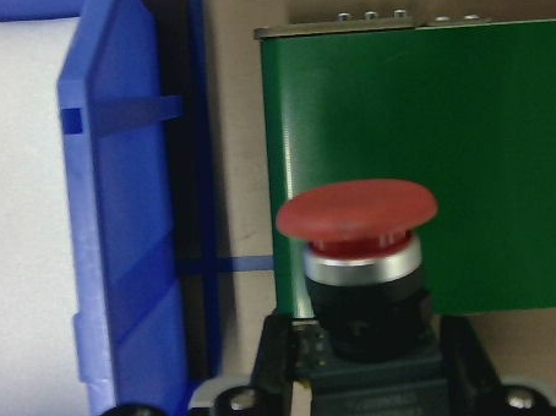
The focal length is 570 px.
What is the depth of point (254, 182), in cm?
36.4
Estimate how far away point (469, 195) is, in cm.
29.5
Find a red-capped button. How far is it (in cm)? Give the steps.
Position in the image: (369, 215)
Opposite edges: (277, 217), (431, 217)
Size in the image = 431 - 277 = 154 px
Physical size ≈ 4.3 cm
Distance = focal length · physical size / size in the image = 570 · 4.3 / 154 = 15.9 cm
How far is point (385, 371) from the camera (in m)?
0.13
